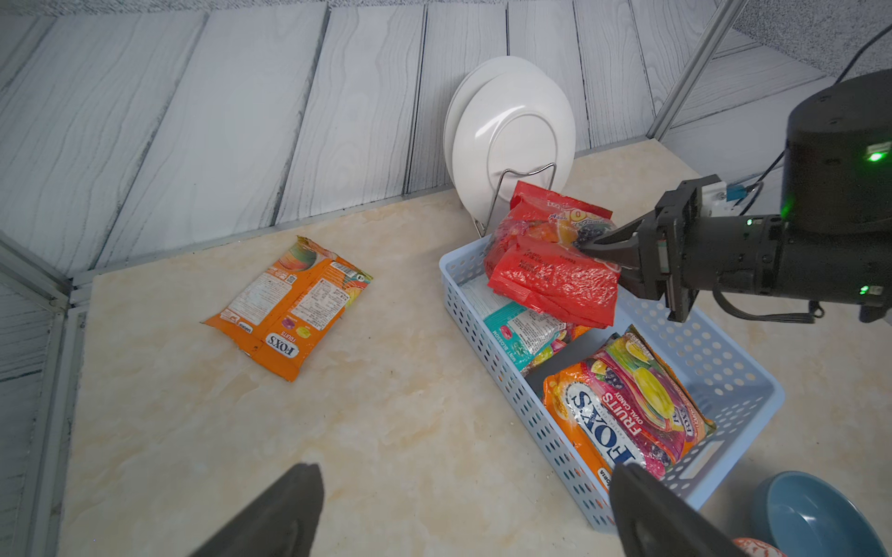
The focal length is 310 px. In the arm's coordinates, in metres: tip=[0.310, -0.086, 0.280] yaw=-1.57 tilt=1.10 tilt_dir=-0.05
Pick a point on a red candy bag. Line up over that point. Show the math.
Red candy bag: pixel (550, 275)
Spot straight below the gripper: (430, 516)
Offset right in the image ≈ 0.102 m
Offset up in the image ≈ 0.174 m
Image right, in the arm's axes = (cos(yaw), sin(yaw)) = (cos(-1.57), sin(-1.57)) = (0.001, -1.000)
Image up, in the arm's axes = (-sin(yaw), cos(yaw)) = (1.000, 0.001)
Move = offset right × image right + offset up × image up = 0.102 × (0.001, -1.000) + 0.174 × (1.000, 0.001) = (0.174, -0.102) m
Goal = tip + move = (0.310, -0.086) + (0.174, -0.102) = (0.484, -0.188) m
Length of the move = √(0.174² + (-0.102)²) = 0.202 m
Lined up to begin with (within 0.02 m)? 0.202 ≥ 0.02, so no
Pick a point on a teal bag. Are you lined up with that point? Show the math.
Teal bag: pixel (521, 332)
Spot straight below the gripper: (430, 516)
Offset right in the image ≈ 0.099 m
Offset up in the image ≈ 0.171 m
Image right, in the arm's axes = (cos(yaw), sin(yaw)) = (cos(-1.57), sin(-1.57)) = (0.001, -1.000)
Image up, in the arm's axes = (-sin(yaw), cos(yaw)) = (1.000, 0.001)
Move = offset right × image right + offset up × image up = 0.099 × (0.001, -1.000) + 0.171 × (1.000, 0.001) = (0.171, -0.099) m
Goal = tip + move = (0.310, -0.086) + (0.171, -0.099) = (0.481, -0.185) m
Length of the move = √(0.171² + (-0.099)²) = 0.198 m
Lined up (within 0.02 m)? 0.198 ≥ 0.02, so no
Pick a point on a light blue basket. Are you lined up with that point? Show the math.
Light blue basket: pixel (714, 356)
Spot straight below the gripper: (430, 516)
Offset right in the image ≈ 0.338 m
Offset up in the image ≈ 0.153 m
Image right, in the arm's axes = (cos(yaw), sin(yaw)) = (cos(-1.57), sin(-1.57)) = (0.001, -1.000)
Image up, in the arm's axes = (-sin(yaw), cos(yaw)) = (1.000, 0.001)
Move = offset right × image right + offset up × image up = 0.338 × (0.001, -1.000) + 0.153 × (1.000, 0.001) = (0.153, -0.338) m
Goal = tip + move = (0.310, -0.086) + (0.153, -0.338) = (0.463, -0.424) m
Length of the move = √(0.153² + (-0.338)²) = 0.371 m
Lined up (within 0.02 m)? 0.371 ≥ 0.02, so no
